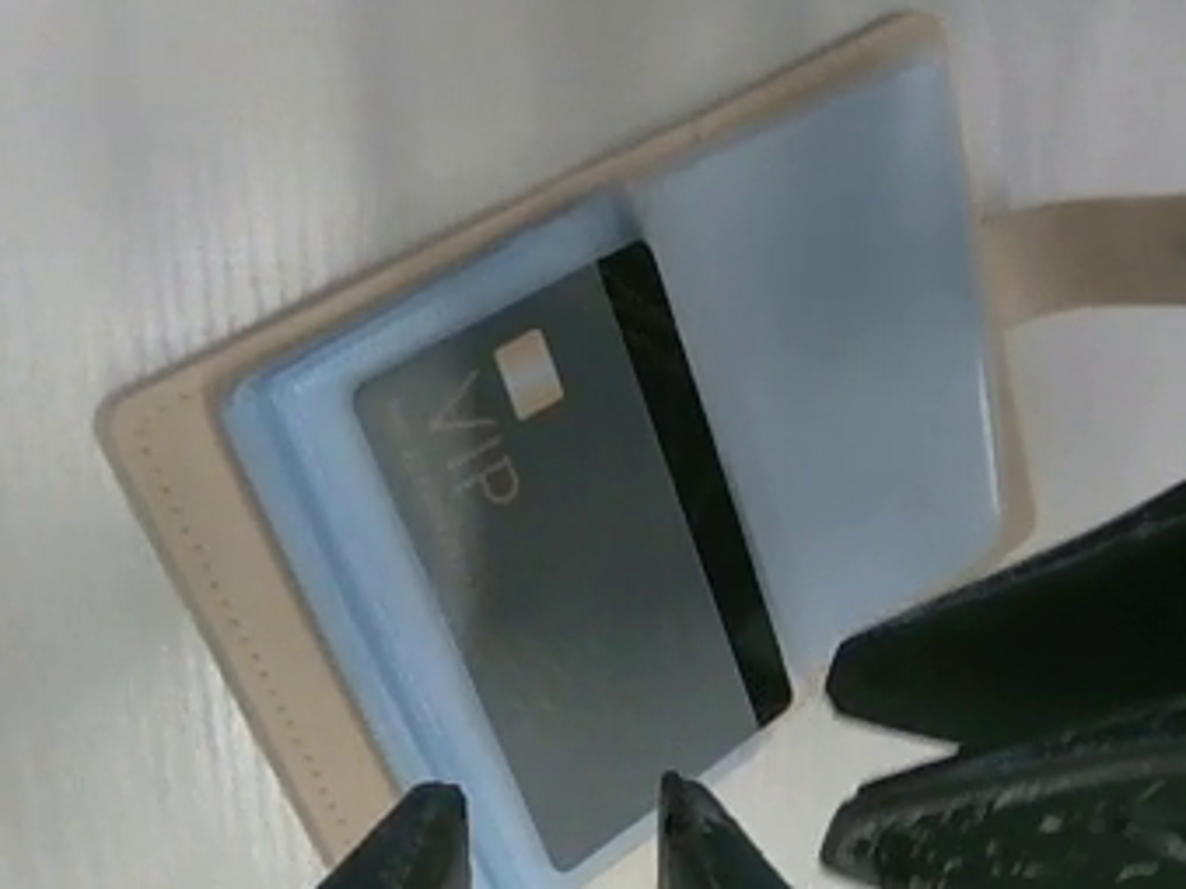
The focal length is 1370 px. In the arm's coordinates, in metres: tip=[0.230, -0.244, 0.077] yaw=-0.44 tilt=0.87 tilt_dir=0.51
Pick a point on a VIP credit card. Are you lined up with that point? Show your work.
VIP credit card: pixel (544, 435)
Spot straight below the gripper: (321, 703)
Gap right in the image ≈ 0.033 m
Gap up in the image ≈ 0.039 m
Image right, in the arm's axes = (cos(yaw), sin(yaw)) = (cos(-0.44), sin(-0.44)) = (0.905, -0.426)
Image up, in the arm's axes = (-sin(yaw), cos(yaw)) = (0.426, 0.905)
Move = gap right × image right + gap up × image up = 0.033 × (0.905, -0.426) + 0.039 × (0.426, 0.905) = (0.046, 0.021) m
Target = tip + move = (0.230, -0.244) + (0.046, 0.021) = (0.276, -0.223) m
Length of the move = √(0.046² + 0.021²) = 0.051 m
Lined up (within 0.02 m)? 0.051 ≥ 0.02, so no
